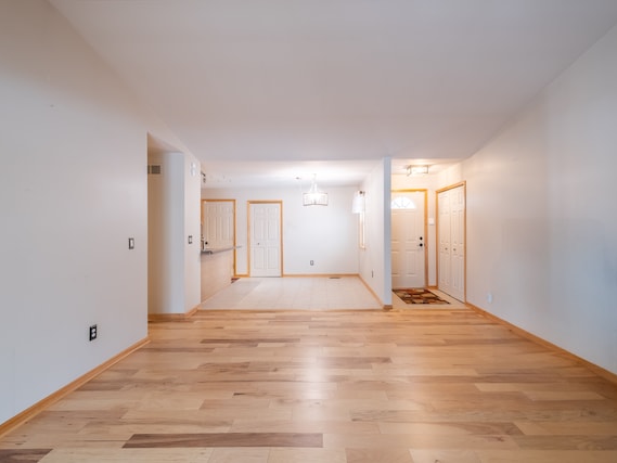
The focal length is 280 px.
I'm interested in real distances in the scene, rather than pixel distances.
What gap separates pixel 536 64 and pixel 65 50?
4.09m

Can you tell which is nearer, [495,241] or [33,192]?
[33,192]

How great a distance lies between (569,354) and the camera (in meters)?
2.64

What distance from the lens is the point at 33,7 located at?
1.95 meters

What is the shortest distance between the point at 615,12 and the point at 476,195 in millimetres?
2461

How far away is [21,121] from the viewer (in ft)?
6.05

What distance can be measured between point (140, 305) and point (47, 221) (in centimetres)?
141

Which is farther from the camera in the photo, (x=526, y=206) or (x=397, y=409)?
(x=526, y=206)

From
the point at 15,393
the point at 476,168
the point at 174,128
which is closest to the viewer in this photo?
the point at 15,393

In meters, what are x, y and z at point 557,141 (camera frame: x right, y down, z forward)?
(2.51, -0.91, 2.78)

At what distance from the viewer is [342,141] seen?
3922 millimetres

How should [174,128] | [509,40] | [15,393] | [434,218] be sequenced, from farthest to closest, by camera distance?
[434,218], [174,128], [509,40], [15,393]

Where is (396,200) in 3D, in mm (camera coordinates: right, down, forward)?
(1917, -687, 6050)

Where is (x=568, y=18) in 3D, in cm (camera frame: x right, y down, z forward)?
(204, -167, 217)

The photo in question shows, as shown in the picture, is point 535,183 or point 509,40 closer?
point 509,40

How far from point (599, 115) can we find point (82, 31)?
4.40m

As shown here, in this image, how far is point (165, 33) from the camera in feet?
7.61

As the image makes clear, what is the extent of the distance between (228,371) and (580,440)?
2.43m

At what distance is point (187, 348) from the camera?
2960mm

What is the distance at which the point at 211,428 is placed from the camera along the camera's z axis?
68.2 inches

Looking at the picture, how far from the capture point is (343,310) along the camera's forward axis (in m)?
4.31

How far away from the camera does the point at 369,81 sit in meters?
2.83

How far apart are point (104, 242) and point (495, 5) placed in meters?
3.77
